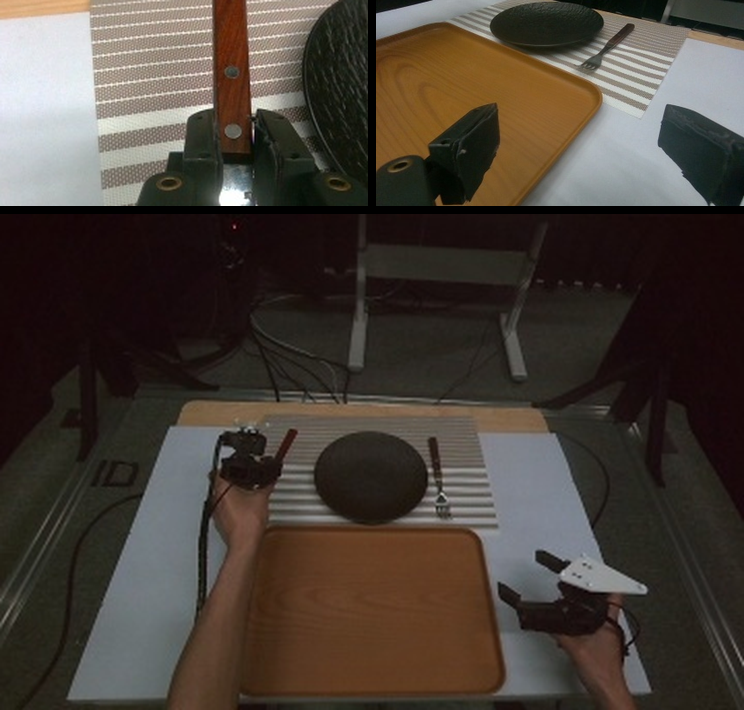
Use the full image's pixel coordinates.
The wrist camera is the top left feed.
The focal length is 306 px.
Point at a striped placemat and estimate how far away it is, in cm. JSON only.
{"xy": [148, 63], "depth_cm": 21.4}
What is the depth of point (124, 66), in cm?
21.2
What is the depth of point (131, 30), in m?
0.227
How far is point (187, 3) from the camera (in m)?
0.245
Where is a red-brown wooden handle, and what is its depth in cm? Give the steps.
Location: (229, 48)
Edges: (214, 71), (249, 71)
Size in the image = 249 - 214 = 35 px
Actual size: about 1.3 cm
Distance from the camera = focal length * actual size / size in the image = 306 * 1.3 / 35 = 11.4 cm
